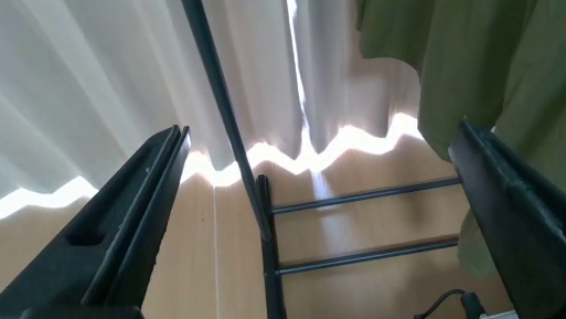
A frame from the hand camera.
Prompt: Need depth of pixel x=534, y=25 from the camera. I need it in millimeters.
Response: 313 millimeters from the camera.

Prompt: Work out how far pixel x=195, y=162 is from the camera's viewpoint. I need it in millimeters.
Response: 1068 millimeters from the camera.

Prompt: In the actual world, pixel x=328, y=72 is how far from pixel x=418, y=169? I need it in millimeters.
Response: It comes to 382 millimeters.

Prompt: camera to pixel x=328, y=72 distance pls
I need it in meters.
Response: Roughly 0.822 meters.

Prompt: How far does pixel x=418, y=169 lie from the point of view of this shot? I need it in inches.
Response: Pixel x=418, y=169 sits about 38.5 inches away.

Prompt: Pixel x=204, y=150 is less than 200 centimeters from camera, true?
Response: yep

